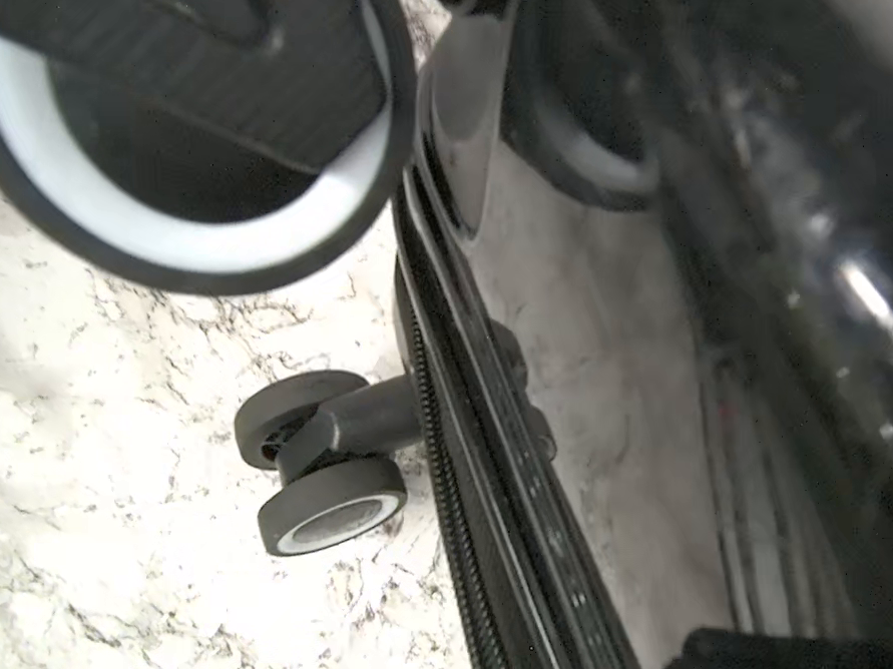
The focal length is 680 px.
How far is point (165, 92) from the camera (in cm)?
7.4
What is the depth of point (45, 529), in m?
0.308
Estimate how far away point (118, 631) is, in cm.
29.1
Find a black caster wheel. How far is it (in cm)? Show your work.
Pixel: (337, 502)
Edges: (260, 532), (402, 478)
Size in pixels = √((402 − 260)² + (532 − 478)²) = 152 px
Physical size ≈ 5.5 cm
Depth = focal length × physical size / size in pixels = 680 × 5.5 / 152 = 24.6 cm
